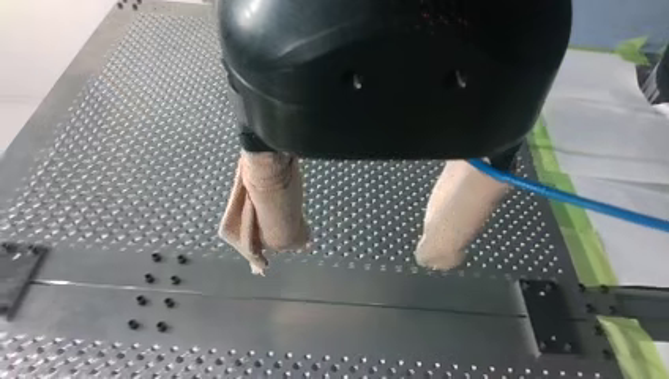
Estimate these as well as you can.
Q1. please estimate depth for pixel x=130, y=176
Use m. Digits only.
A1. 0.669

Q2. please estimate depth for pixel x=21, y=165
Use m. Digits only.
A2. 0.662

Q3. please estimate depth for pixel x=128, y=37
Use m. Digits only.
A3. 0.916

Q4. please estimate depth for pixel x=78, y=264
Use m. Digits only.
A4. 0.562

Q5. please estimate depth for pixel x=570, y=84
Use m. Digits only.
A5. 0.960

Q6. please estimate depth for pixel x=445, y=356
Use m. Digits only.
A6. 0.527

